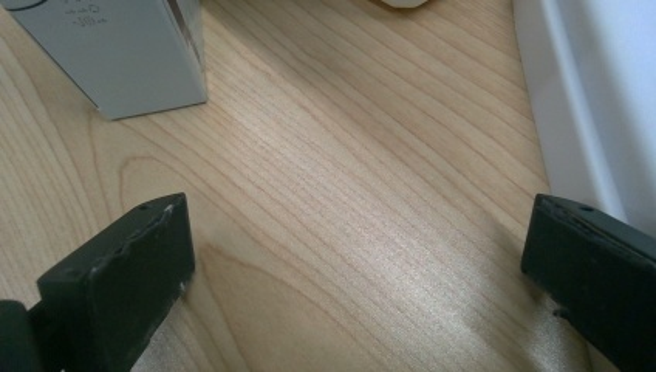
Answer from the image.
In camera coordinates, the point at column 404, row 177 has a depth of 109 mm.
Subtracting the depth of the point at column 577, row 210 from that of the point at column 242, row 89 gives 54 mm.
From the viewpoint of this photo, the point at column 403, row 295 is 93 mm away.
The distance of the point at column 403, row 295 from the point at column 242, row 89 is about 91 mm.
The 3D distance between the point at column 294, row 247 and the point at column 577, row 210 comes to 70 mm.
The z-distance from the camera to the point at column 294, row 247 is 99 mm.
